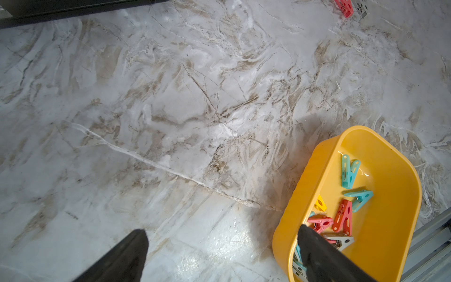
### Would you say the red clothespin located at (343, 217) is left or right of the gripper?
Right

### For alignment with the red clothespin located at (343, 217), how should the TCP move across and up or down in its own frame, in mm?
Right 206 millimetres, then down 137 millimetres

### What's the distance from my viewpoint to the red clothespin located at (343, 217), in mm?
~271 millimetres

